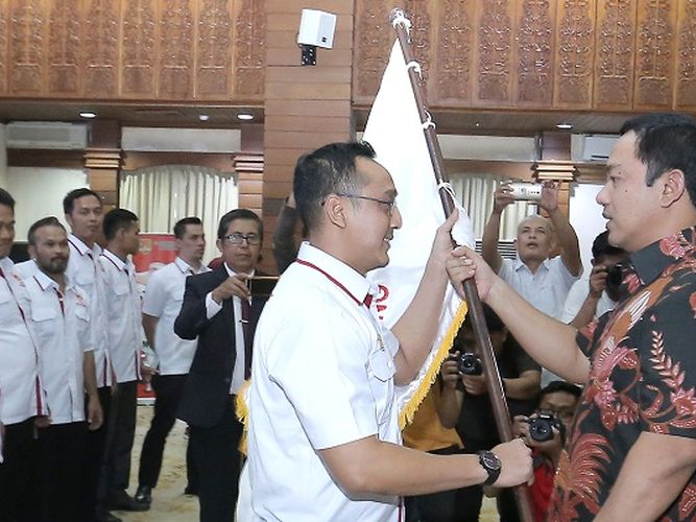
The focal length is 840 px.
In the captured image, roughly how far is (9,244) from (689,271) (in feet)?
8.67

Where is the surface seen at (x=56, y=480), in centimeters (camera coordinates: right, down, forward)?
(-121, 92, 350)

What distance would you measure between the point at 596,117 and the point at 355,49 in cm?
219

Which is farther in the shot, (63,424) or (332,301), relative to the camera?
(63,424)

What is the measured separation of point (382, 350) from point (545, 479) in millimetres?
1314

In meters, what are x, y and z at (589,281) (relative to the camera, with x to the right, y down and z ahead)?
(0.97, 0.08, 3.40)

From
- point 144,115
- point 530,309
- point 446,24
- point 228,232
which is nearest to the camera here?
point 530,309

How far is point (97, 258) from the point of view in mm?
4201

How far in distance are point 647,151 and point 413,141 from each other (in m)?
1.04

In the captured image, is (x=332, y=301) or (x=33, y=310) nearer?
(x=332, y=301)

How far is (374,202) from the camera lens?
1.59m

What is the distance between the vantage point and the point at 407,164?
243 cm

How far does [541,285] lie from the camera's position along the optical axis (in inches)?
160

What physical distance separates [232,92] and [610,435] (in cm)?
548

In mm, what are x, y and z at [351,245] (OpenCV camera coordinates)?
(6, -29, 1590)

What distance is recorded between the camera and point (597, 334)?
169 centimetres

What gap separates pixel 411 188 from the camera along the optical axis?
2423 millimetres

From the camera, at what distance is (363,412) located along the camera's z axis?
139 cm

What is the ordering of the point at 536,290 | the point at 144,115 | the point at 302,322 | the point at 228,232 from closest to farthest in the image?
the point at 302,322
the point at 228,232
the point at 536,290
the point at 144,115

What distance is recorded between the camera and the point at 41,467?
11.3 feet

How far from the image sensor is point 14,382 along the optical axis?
10.2ft

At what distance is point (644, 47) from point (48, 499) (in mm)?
4949

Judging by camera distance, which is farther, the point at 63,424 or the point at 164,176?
the point at 164,176
